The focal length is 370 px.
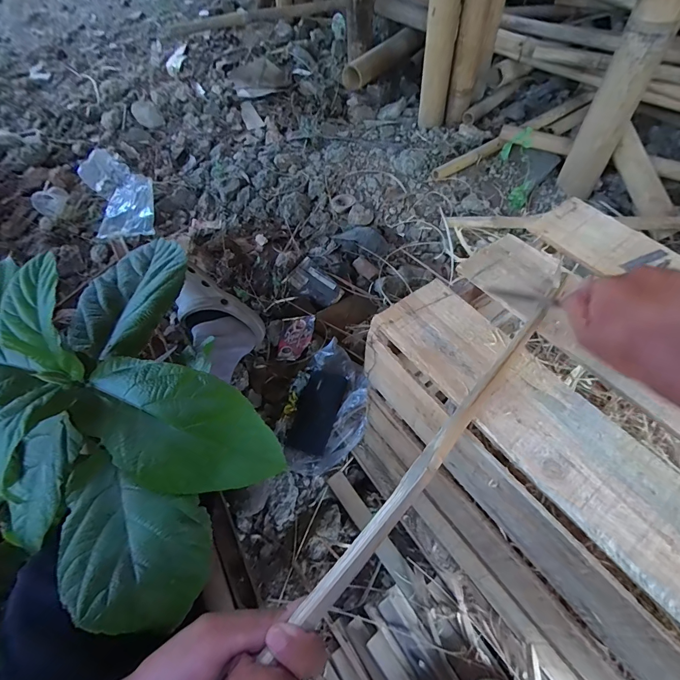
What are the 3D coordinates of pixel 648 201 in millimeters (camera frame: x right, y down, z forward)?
(785, -352, 947)

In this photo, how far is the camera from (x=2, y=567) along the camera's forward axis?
1.676 ft

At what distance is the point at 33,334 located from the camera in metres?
0.345

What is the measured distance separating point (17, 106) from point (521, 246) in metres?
1.716

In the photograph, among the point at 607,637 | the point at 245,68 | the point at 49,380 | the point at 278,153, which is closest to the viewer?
the point at 607,637

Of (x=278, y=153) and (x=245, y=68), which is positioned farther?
(x=245, y=68)

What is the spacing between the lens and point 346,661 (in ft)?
1.767

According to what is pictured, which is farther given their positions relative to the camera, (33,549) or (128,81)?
(128,81)

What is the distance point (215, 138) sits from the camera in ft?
4.015

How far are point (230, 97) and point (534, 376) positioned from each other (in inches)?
56.25

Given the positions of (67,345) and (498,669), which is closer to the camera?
(67,345)

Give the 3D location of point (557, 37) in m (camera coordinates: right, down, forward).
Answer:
(0.700, -0.971, 1.196)

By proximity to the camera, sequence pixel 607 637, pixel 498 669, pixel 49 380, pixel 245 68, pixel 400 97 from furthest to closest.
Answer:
1. pixel 245 68
2. pixel 400 97
3. pixel 498 669
4. pixel 49 380
5. pixel 607 637

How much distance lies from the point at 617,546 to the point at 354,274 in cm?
76.0

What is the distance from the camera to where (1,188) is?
108.7 centimetres

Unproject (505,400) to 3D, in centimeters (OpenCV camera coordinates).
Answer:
(15.0, 5.4, 33.7)

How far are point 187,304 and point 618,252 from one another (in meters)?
0.708

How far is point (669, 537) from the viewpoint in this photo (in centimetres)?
27.0

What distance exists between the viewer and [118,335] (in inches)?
16.72

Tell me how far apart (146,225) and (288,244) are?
0.379 meters

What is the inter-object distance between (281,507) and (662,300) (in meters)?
0.593

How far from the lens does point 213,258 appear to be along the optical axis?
935 mm

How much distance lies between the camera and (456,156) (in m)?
1.110
